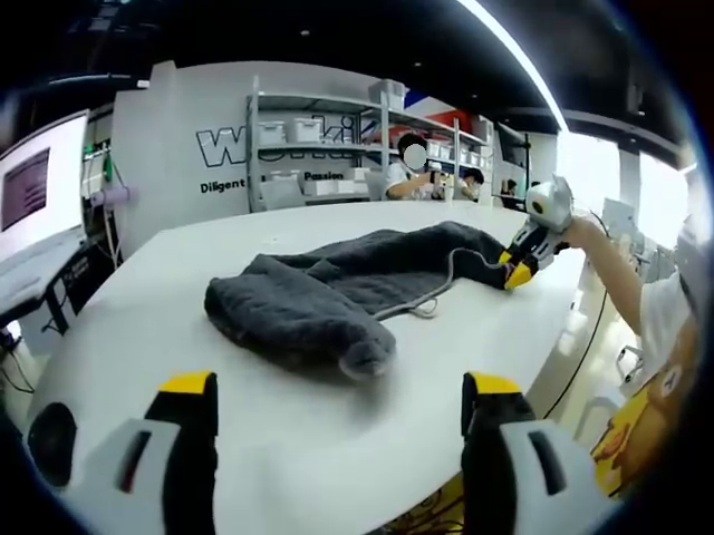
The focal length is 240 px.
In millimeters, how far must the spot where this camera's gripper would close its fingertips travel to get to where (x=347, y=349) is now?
33

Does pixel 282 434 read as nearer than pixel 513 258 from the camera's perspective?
Yes

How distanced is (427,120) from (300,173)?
2000mm

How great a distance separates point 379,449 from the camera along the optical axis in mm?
123

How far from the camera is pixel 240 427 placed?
0.436 feet

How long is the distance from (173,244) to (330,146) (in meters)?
1.969

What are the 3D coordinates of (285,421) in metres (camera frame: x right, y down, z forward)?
(-0.049, 0.113, 0.144)

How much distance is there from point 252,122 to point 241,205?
0.967 m

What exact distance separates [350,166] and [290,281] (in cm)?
299.1

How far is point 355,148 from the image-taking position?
2.324 m

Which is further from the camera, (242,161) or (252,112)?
(242,161)

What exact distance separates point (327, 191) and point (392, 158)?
1.203 meters

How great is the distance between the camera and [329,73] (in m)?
2.373

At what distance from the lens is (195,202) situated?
209.2 centimetres

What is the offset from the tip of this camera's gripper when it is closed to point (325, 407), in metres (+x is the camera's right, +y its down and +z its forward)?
(-0.017, 0.056, 0.035)

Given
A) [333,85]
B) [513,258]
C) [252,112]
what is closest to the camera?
[513,258]

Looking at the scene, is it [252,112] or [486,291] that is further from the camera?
[252,112]

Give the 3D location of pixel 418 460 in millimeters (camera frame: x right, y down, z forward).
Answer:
(45, 126, 112)

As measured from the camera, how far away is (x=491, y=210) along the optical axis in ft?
4.446

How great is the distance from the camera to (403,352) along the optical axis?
218 mm

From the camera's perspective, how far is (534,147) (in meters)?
4.017

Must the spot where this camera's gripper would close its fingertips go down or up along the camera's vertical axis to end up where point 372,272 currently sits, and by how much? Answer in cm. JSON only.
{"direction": "up", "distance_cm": 4.6}

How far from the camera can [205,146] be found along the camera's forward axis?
1.935 meters

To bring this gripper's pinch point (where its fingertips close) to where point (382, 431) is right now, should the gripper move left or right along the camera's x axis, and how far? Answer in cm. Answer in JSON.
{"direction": "right", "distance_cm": 2.5}

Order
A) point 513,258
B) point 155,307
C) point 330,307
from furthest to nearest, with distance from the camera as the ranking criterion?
1. point 513,258
2. point 155,307
3. point 330,307

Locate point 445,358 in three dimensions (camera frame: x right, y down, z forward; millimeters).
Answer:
(92, 86, 205)

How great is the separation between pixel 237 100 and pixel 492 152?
16.384 feet
